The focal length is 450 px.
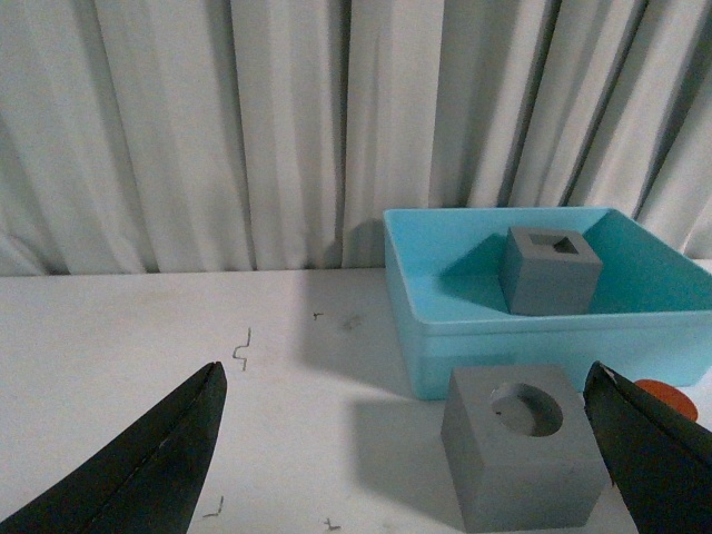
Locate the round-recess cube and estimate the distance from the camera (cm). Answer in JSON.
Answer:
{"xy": [522, 460], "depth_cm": 28.3}

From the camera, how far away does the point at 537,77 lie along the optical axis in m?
0.527

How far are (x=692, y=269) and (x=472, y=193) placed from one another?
0.259 metres

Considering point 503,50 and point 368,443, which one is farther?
point 503,50

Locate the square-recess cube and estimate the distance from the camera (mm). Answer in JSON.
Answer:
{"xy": [550, 269], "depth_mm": 500}

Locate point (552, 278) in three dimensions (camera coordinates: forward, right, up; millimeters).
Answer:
(505, 224, -6)

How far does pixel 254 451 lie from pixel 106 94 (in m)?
0.421

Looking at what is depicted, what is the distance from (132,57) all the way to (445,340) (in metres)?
0.430

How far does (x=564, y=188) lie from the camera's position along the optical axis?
0.604 metres

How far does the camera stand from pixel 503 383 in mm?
340

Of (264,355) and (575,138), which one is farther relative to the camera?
(575,138)

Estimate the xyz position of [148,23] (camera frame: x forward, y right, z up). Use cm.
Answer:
(44.7, -21.0, 25.4)

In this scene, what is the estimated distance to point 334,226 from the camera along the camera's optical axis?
23.72 inches

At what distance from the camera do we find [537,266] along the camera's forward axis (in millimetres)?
500

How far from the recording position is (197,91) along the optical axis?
1.611 feet

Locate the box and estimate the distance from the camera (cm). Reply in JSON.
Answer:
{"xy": [444, 333], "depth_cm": 37.5}

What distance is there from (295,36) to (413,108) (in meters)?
0.150

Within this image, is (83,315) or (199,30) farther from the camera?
(83,315)

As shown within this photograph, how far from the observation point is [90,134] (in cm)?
51.2

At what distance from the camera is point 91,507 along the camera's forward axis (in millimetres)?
60
